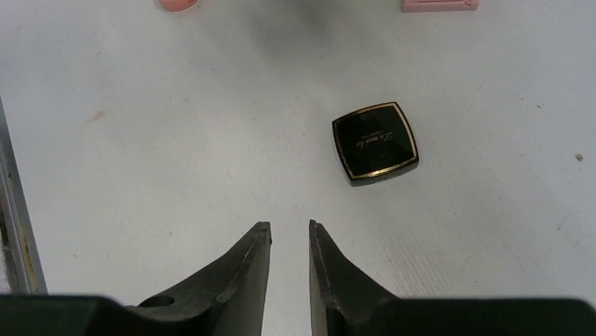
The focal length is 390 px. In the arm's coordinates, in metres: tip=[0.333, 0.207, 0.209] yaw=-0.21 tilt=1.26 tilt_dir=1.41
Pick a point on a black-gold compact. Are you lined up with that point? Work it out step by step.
Black-gold compact: pixel (376, 144)
Going straight down, the gripper lands at: (333, 291)
Error right in the image ≈ 0.042 m
Error up in the image ≈ 0.121 m
Image right, in the arm's axes = (cos(yaw), sin(yaw)) = (cos(-0.21), sin(-0.21)) = (0.978, -0.208)
Image up, in the arm's axes = (-sin(yaw), cos(yaw)) = (0.208, 0.978)
Move = error right · image right + error up · image up = 0.042 · (0.978, -0.208) + 0.121 · (0.208, 0.978) = (0.066, 0.110) m
Target = tip + move = (0.333, 0.207) + (0.066, 0.110) = (0.399, 0.317) m
Distance to move = √(0.066² + 0.110²) = 0.128 m
Lined up (within 0.02 m)? 0.128 ≥ 0.02, so no
